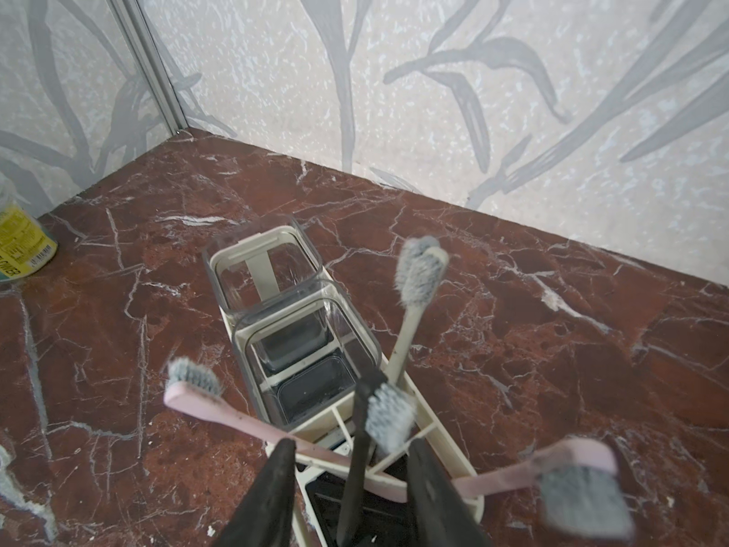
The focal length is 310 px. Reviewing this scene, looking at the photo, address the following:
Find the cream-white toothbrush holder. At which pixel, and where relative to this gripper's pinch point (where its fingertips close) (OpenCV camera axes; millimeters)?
(253, 249), offset (-93, -70, 168)

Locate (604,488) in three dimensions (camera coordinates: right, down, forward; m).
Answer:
(0.051, 0.043, 0.069)

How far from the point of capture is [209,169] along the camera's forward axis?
49.9 centimetres

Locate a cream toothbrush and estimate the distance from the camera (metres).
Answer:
(412, 327), 0.133 metres

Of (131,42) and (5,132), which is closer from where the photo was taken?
(5,132)

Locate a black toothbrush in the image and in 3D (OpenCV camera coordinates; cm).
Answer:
(360, 468), at (-0.2, 5.8, 9.9)

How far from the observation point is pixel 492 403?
0.27 metres

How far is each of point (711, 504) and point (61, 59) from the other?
2.838 ft

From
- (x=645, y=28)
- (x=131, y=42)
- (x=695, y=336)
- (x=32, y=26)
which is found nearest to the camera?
(x=645, y=28)

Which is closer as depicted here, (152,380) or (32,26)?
(152,380)

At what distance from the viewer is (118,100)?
1.716ft

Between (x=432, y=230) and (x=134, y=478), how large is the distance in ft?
1.25

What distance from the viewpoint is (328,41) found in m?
0.40

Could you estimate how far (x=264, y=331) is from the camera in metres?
0.21

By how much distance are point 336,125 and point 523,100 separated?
0.25m

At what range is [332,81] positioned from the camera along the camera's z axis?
0.43 meters

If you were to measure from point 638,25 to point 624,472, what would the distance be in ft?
1.13

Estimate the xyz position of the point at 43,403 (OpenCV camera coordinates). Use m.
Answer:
(-0.297, 0.112, 0.268)

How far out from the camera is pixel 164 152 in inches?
21.03

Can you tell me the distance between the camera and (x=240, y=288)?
0.35 m
